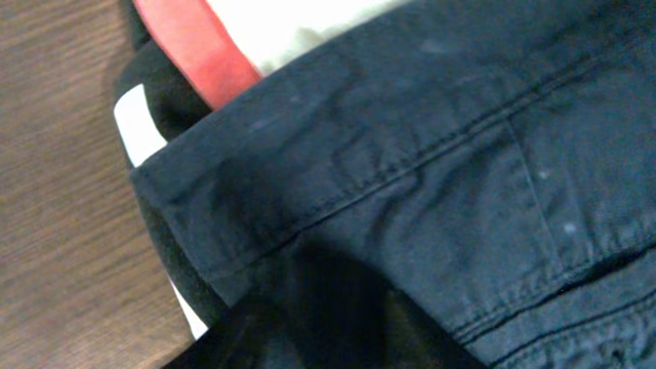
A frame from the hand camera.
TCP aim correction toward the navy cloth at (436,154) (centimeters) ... right by 3.2, up by 3.9
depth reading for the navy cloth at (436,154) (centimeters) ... 9.4
